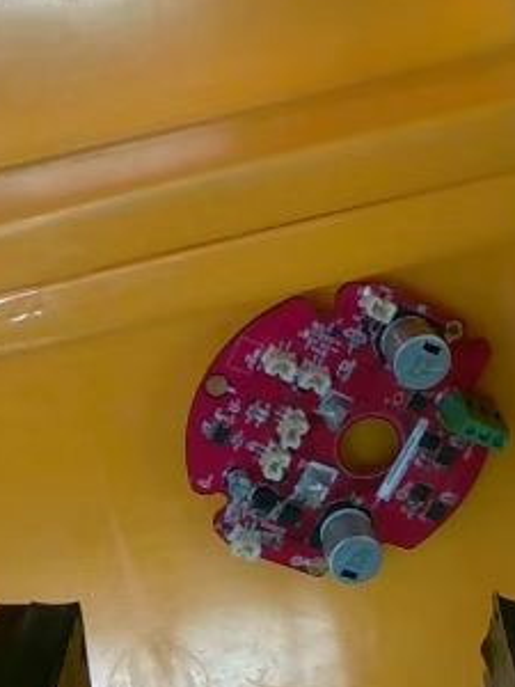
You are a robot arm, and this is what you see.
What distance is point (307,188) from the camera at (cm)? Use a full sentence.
The z-distance from the camera to point (307,188) is 18.7cm.
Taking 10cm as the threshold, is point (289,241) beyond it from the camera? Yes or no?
yes
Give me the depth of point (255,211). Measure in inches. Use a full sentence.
The depth of point (255,211) is 7.4in.
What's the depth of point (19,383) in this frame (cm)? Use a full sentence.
Measured from the camera, point (19,383) is 27.3cm away.
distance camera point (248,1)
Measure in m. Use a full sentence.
The estimated depth of point (248,1) from the camera is 0.234m.
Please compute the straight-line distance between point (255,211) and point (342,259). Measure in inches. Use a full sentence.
The Euclidean distance from point (255,211) to point (342,259) measures 0.8in.
